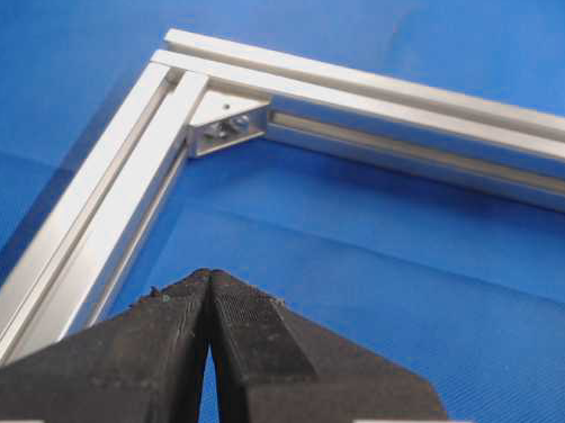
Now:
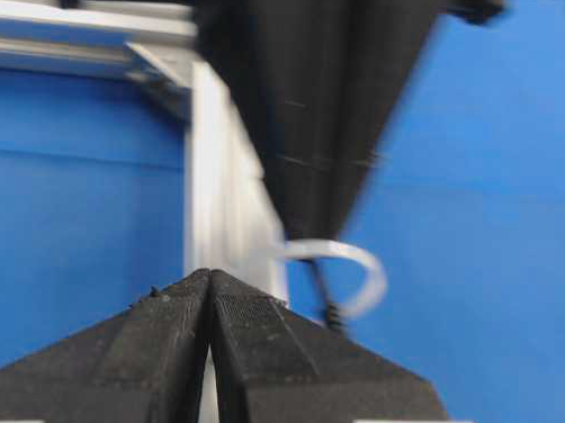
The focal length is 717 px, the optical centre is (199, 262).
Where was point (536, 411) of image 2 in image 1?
out of view
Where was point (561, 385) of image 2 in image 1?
out of view
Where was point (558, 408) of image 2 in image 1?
out of view
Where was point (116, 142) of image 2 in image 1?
out of view
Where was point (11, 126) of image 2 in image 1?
[545, 272]
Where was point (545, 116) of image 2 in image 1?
out of view
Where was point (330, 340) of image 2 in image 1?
on the gripper
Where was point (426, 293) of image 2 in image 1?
out of view
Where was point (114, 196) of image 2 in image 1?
out of view
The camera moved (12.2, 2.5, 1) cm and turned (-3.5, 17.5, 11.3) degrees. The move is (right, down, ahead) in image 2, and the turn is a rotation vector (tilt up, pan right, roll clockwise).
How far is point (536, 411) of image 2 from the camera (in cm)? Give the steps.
Match in image 1: out of view, so can't triangulate
Depth ~ 25.6 cm
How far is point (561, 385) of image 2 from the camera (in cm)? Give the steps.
Match in image 1: out of view, so can't triangulate
Depth ~ 26.6 cm
